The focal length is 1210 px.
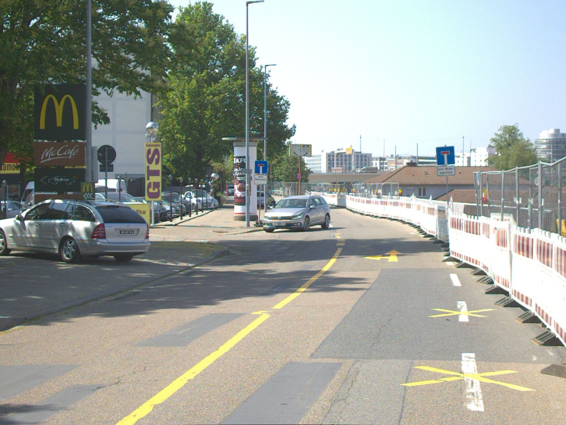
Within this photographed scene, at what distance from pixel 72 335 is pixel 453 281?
9083 mm

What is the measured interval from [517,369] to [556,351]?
4.53ft

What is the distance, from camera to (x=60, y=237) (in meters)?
27.3

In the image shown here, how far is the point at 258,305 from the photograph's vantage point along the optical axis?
680 inches

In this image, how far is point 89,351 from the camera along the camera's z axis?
12.2m

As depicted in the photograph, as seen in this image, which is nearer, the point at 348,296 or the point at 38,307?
the point at 38,307

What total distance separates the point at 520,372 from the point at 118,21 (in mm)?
29124

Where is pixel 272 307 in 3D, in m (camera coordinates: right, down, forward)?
(-0.14, 1.31, 16.84)

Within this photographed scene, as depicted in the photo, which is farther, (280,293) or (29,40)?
(29,40)

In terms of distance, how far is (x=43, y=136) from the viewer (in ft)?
115

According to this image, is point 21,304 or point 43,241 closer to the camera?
point 21,304

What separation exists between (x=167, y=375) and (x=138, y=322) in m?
4.57

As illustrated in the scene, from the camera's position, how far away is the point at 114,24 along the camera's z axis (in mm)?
34694

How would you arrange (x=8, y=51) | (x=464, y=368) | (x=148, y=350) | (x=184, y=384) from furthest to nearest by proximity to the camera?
(x=8, y=51), (x=148, y=350), (x=464, y=368), (x=184, y=384)

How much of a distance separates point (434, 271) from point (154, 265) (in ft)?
21.1

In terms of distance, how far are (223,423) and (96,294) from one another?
36.6 ft

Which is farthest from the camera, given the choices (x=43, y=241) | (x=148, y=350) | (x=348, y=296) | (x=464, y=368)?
(x=43, y=241)

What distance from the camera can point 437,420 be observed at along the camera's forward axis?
8.31 metres

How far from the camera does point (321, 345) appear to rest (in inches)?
484

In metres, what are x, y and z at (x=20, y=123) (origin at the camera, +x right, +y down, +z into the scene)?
(-7.53, -2.52, 34.67)

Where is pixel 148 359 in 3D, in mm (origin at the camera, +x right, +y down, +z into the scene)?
(-1286, 1397, 11602)

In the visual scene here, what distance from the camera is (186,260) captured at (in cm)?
2859

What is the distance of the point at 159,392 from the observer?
9.53m
